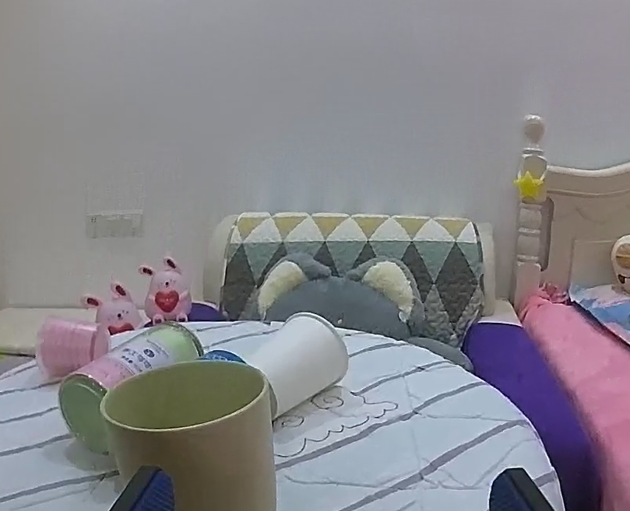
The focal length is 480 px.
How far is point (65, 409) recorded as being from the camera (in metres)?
0.320

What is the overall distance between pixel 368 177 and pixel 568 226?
1.872 feet

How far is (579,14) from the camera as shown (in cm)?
109.9

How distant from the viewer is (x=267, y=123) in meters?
1.352

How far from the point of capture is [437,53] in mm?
1215

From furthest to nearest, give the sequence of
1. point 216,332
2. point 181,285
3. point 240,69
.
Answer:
point 240,69 → point 181,285 → point 216,332

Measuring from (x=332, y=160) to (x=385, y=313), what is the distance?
1.657 ft

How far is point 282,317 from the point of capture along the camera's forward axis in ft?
3.492

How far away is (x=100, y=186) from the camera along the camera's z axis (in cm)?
150.1

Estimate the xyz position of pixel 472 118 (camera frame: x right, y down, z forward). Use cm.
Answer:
(41.8, -38.7, 123.1)

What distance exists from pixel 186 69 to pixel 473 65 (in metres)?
0.823

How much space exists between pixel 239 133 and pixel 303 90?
222 millimetres

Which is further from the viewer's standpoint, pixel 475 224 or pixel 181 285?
pixel 475 224

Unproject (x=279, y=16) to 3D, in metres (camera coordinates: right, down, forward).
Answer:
(-0.106, -0.704, 1.279)

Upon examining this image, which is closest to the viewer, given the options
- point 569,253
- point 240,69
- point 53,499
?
point 53,499

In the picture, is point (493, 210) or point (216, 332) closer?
point (216, 332)

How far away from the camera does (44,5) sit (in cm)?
141.4

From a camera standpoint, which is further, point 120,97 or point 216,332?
point 120,97

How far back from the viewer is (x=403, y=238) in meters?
1.201

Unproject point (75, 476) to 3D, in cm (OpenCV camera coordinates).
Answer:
(-17.0, 14.6, 28.0)

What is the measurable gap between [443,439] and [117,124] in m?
1.459

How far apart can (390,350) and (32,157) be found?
1599 mm

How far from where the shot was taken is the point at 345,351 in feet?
1.332
